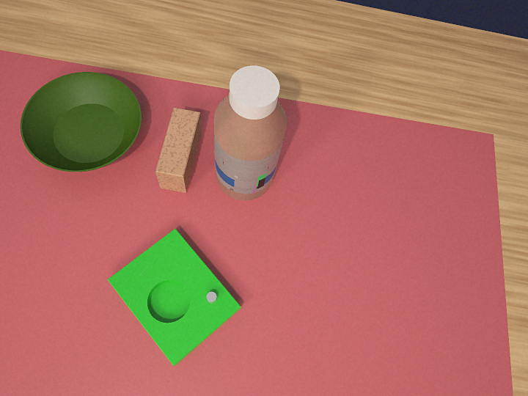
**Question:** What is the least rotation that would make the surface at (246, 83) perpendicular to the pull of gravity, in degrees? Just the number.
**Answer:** 0

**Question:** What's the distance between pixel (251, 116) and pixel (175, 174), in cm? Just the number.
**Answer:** 10

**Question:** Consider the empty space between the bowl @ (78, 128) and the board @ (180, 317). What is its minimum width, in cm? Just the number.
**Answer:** 7

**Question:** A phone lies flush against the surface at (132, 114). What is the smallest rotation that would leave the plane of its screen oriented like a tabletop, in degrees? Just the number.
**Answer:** 50

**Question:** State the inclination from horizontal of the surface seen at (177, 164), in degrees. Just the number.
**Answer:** 0

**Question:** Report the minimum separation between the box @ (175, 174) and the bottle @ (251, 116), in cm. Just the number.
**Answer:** 2

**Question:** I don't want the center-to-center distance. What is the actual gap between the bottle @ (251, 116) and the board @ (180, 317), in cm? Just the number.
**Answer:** 5

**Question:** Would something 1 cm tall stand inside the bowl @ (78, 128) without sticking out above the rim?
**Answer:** yes

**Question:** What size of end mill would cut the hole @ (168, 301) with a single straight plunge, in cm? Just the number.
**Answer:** 3

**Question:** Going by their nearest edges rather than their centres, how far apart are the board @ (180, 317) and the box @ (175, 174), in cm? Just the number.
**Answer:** 3

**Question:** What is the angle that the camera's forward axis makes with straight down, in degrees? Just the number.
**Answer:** 23

